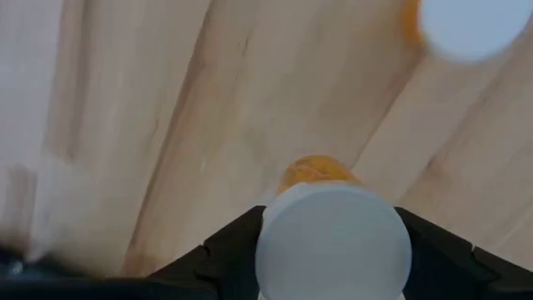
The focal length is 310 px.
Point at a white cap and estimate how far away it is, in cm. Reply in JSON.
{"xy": [471, 25], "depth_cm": 12.5}
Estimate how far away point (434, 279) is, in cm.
7.3
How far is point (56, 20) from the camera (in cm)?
19.5
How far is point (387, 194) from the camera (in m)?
0.230
